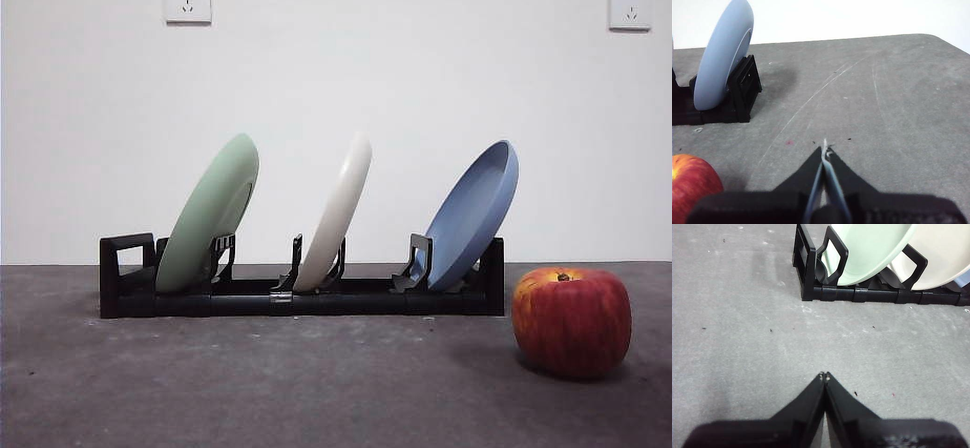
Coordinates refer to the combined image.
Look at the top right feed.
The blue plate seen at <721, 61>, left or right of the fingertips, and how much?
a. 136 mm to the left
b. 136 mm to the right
a
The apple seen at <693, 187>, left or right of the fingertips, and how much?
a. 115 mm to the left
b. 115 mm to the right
a
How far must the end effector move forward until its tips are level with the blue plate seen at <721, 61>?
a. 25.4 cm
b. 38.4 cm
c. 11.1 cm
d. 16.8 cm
d
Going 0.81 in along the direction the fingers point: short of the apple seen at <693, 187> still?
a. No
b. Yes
b
